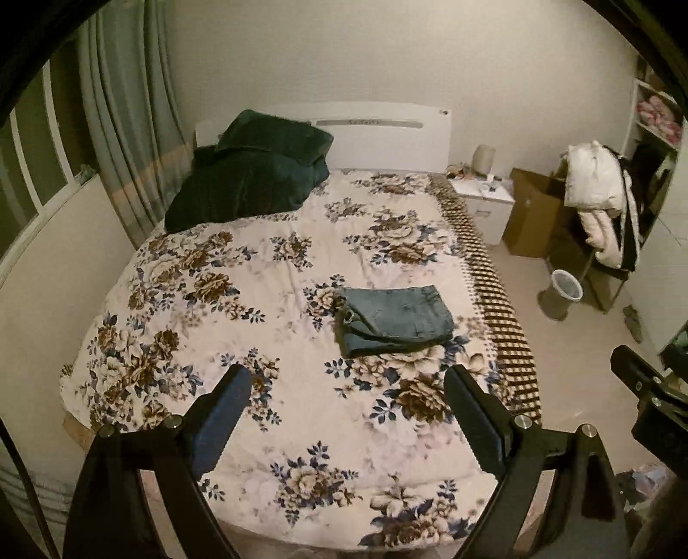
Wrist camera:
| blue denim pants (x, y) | (394,320) |
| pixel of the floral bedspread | (267,275) |
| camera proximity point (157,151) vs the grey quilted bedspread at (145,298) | no grey quilted bedspread visible |
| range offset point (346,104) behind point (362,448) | 0.83 meters |
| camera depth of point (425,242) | 1.08 meters |
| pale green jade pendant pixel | not found |
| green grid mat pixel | green grid mat not found |
